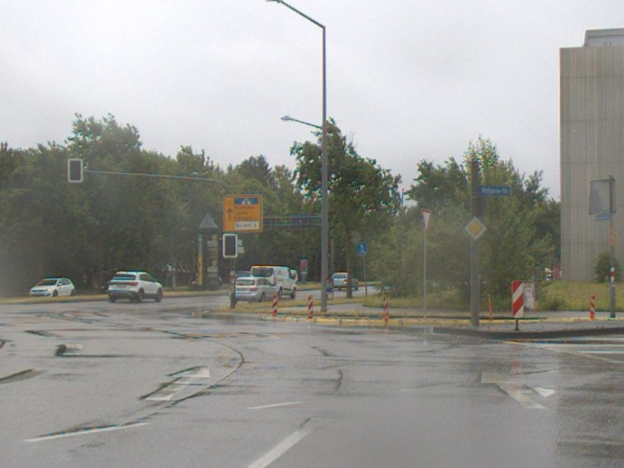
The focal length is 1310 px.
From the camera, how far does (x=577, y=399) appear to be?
27580 millimetres

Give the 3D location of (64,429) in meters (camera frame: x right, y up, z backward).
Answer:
(-2.11, -1.60, -11.49)

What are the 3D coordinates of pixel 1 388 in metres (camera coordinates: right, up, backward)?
(-3.40, -1.63, -14.83)

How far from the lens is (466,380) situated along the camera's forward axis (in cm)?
3043

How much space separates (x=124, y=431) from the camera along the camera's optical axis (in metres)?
11.2

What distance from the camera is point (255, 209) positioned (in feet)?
183

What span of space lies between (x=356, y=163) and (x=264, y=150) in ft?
79.5

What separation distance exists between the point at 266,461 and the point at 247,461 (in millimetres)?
151

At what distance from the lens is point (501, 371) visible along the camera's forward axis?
27.9 m

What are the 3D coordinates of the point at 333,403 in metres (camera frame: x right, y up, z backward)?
(0.22, -1.63, -13.26)

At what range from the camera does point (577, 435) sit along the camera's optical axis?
27486 millimetres

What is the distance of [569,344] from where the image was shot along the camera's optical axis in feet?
81.5

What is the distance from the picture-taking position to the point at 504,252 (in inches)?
1976

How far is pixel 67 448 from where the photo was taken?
1006 cm
